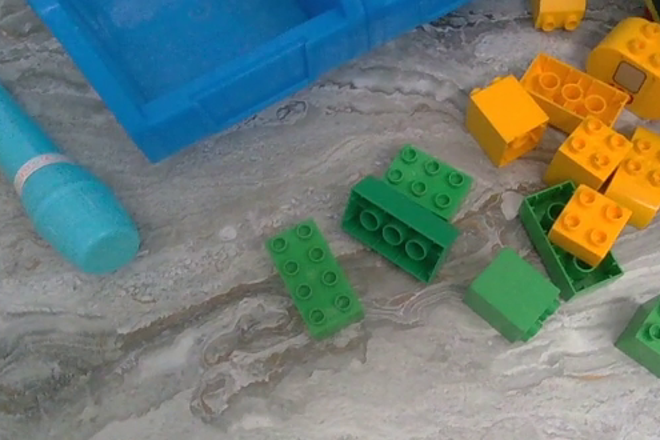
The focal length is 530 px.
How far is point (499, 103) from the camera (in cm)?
31.5
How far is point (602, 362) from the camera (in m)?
0.30
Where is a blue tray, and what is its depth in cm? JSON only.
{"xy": [190, 42], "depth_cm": 36.4}
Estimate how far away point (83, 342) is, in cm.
30.4
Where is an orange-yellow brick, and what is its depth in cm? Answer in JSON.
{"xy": [590, 155], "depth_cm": 29.6}
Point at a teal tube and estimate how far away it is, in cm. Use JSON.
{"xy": [75, 211], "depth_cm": 28.0}
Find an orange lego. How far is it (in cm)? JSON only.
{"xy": [504, 119], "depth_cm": 31.1}
